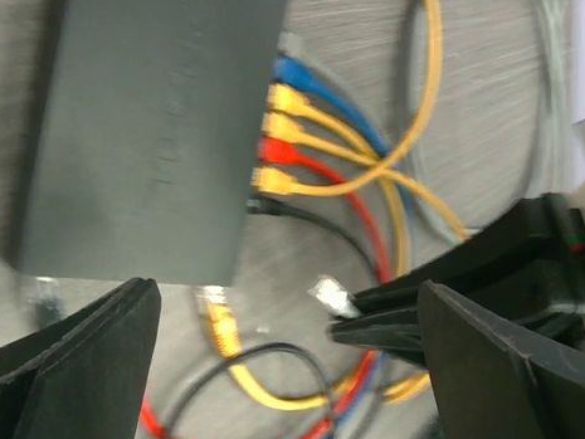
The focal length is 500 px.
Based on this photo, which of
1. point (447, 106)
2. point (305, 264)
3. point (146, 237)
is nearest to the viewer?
point (146, 237)

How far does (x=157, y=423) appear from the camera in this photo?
253 mm

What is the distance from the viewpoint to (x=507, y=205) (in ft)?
1.666

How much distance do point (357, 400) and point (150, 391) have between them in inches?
6.61

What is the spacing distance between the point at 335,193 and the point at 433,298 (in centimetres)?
17.7

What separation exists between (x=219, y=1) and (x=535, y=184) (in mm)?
446

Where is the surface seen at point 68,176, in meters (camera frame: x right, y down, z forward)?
(-0.083, -0.016, 0.184)

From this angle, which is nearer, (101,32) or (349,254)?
(101,32)

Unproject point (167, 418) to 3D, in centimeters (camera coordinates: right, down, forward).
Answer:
(-6.6, 10.5, 25.8)

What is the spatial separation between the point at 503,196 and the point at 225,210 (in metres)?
0.361

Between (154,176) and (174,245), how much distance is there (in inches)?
1.26

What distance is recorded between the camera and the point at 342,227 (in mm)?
333

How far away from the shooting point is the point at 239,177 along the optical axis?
239 millimetres

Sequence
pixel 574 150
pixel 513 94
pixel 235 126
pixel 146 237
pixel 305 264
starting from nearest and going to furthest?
pixel 146 237
pixel 235 126
pixel 305 264
pixel 513 94
pixel 574 150

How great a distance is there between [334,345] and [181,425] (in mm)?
121

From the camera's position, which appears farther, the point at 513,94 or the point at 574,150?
the point at 574,150

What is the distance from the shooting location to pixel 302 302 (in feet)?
1.037

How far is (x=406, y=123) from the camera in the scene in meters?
0.367

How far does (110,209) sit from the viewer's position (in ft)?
0.643

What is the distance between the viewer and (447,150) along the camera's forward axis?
412 millimetres

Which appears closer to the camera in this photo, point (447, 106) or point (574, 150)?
point (447, 106)

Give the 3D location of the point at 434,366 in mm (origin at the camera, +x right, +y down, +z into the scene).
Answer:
(38, 39, 130)

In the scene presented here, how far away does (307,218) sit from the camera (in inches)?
11.79
